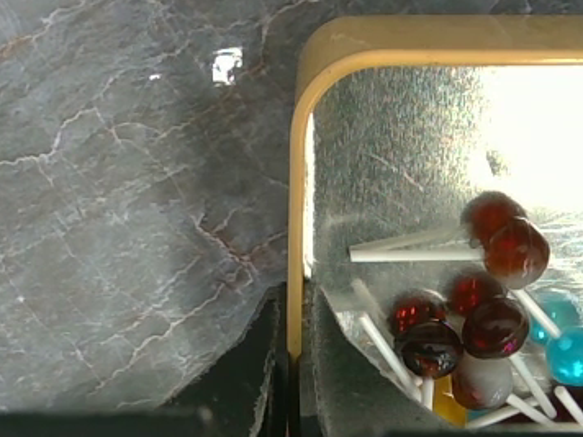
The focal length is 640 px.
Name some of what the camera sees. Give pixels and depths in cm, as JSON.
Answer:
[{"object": "gold tin", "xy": [508, 36], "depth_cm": 11.6}]

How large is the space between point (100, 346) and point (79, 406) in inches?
0.79

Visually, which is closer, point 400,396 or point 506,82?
point 400,396

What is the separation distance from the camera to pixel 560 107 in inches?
5.48

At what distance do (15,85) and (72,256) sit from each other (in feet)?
0.137

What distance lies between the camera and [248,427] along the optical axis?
0.072 metres

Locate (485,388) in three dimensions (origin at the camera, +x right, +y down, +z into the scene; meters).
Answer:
(0.046, 0.040, 0.151)

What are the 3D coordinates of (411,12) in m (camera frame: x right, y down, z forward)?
(0.026, -0.044, 0.136)

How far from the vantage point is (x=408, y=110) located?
0.141 meters

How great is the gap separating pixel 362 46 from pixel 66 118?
0.072m

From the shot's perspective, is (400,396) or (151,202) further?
(151,202)

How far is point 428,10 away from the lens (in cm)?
13.6

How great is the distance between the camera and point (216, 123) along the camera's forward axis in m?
0.145

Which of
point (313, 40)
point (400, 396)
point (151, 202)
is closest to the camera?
point (400, 396)

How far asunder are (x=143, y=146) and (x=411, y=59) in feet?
0.219

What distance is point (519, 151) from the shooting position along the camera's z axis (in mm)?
143

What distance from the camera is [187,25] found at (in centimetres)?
13.8

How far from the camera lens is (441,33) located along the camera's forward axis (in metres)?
0.119
